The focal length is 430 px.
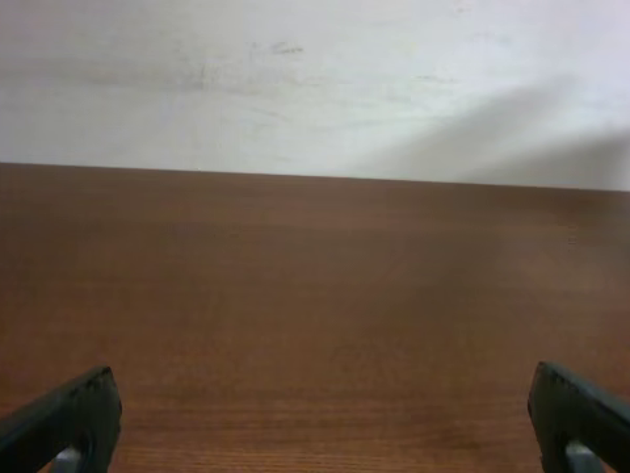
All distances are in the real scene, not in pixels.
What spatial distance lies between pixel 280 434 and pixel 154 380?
0.331ft

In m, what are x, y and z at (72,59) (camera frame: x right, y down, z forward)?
(-0.316, -0.231, 0.564)

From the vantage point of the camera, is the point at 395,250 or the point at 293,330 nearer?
the point at 293,330

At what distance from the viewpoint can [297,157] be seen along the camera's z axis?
61.8 centimetres

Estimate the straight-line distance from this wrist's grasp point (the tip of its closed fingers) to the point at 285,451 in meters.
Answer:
0.19

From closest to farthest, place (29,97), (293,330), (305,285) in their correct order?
(293,330) < (305,285) < (29,97)

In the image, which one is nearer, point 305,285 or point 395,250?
point 305,285

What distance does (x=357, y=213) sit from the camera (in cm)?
53.4

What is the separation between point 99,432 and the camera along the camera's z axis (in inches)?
3.47

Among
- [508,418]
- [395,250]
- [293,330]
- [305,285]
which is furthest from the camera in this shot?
[395,250]

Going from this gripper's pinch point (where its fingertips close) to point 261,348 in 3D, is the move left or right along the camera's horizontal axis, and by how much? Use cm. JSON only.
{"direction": "left", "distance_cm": 4.3}

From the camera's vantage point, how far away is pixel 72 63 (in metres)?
0.57

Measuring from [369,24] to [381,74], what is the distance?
62 mm

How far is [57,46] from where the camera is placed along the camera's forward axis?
0.56m

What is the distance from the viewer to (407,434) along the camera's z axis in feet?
0.90

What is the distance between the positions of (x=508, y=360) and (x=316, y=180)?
0.37 meters

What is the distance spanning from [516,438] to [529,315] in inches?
5.34

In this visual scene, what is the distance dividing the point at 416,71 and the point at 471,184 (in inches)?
7.29

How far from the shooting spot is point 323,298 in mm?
389

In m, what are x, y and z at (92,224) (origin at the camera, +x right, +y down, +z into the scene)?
(-0.253, -0.014, 0.493)

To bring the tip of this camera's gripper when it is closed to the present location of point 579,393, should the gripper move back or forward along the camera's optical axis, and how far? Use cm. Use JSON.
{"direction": "back", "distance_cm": 1.9}

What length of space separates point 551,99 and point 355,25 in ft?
0.93

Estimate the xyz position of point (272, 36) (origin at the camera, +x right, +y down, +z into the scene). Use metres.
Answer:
(-0.053, -0.253, 0.538)

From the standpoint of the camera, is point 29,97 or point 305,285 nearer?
point 305,285

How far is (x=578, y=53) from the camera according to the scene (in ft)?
1.75

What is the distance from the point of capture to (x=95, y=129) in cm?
60.9

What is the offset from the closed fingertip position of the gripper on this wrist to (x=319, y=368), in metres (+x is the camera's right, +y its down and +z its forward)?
(0.002, 0.065, 0.223)
